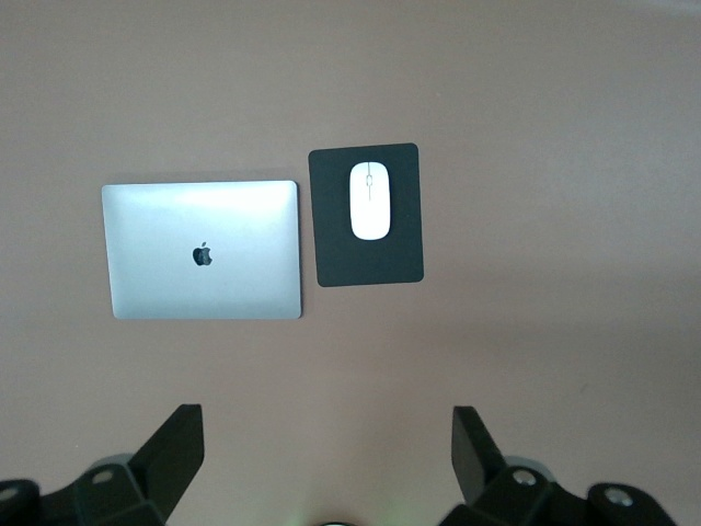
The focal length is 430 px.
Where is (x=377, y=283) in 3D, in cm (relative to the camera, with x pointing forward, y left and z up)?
(65.9, -3.6, -2.4)

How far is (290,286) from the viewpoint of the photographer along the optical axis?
2.157 ft

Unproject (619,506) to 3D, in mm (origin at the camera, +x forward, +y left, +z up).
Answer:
(93, -58, -53)

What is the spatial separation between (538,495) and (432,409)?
616 mm

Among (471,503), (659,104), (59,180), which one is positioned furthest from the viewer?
(59,180)

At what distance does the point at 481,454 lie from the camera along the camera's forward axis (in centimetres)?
11.9

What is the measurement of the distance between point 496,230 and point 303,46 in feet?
1.295

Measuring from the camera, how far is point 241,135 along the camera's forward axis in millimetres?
638

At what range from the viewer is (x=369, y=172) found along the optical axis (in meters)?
0.621

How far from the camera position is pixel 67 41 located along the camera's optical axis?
63.1cm

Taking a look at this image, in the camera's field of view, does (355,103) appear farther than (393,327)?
No

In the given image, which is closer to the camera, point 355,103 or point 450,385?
point 355,103

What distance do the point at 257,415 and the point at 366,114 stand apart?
0.507m

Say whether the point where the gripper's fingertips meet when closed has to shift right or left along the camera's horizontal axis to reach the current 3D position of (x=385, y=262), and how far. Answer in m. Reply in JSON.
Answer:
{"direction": "right", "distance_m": 0.058}

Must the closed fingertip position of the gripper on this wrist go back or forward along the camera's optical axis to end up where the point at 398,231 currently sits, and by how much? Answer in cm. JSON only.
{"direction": "forward", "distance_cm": 48.3}

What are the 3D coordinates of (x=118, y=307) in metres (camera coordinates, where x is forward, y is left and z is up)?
(0.678, 0.378, -0.064)

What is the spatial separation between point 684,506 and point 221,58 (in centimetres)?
101.3

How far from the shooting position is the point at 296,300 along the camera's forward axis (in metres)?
0.661

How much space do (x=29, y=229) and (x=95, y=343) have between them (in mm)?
209

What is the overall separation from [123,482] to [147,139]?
2.137 feet

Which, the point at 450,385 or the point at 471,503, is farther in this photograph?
the point at 450,385

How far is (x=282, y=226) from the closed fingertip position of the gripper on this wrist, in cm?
50.5

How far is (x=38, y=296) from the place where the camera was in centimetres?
68.4

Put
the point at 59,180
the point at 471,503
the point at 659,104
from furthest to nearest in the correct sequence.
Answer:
the point at 59,180, the point at 659,104, the point at 471,503

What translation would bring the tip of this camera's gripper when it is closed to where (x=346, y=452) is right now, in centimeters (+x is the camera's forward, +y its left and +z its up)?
(53.4, 0.2, -24.2)

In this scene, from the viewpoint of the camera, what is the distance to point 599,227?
2.082ft

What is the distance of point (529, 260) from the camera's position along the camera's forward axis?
2.117ft
